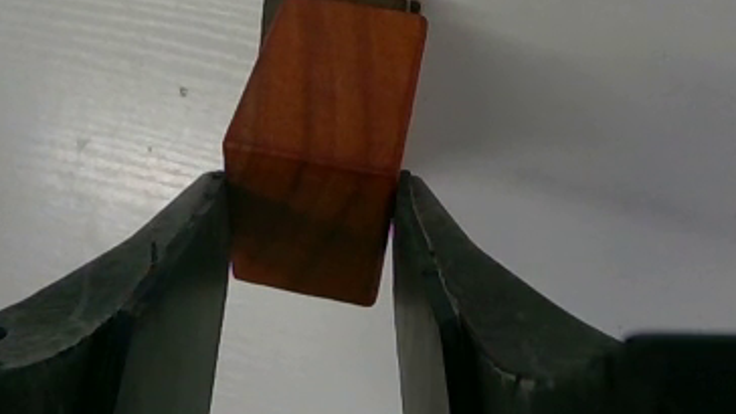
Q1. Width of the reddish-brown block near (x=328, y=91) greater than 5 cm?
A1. no

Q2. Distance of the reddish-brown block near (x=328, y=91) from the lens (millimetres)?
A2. 141 mm

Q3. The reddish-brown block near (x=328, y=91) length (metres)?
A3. 0.056 m

